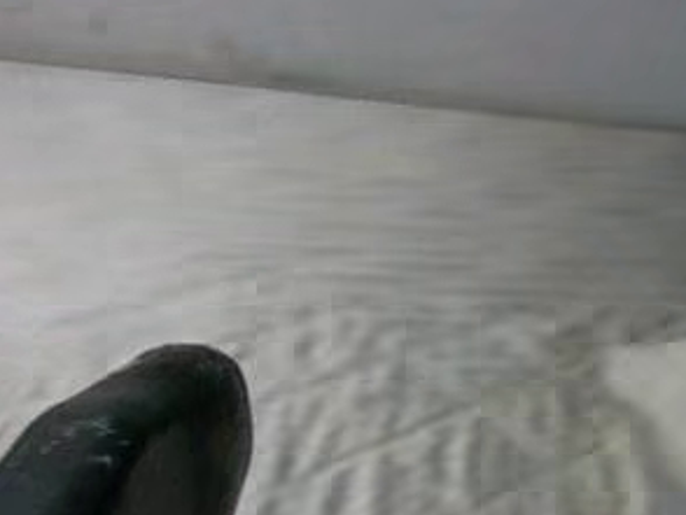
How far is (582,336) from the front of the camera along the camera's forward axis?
0.858 meters

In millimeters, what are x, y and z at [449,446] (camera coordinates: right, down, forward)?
(81, 146, 725)

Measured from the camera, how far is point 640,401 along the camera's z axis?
0.615 meters

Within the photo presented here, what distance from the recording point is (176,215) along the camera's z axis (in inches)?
41.92

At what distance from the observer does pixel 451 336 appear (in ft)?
2.814

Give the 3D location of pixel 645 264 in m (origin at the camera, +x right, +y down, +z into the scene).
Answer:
(0.319, 0.006, 0.981)

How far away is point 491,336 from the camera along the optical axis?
858 millimetres

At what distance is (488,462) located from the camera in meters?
0.708

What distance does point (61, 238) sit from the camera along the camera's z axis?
1.013 metres

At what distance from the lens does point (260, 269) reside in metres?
0.962

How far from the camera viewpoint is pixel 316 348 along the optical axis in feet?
2.761

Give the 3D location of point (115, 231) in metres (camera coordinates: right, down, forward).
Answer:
(-0.230, -0.024, 1.029)

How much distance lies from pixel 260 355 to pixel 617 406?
324mm
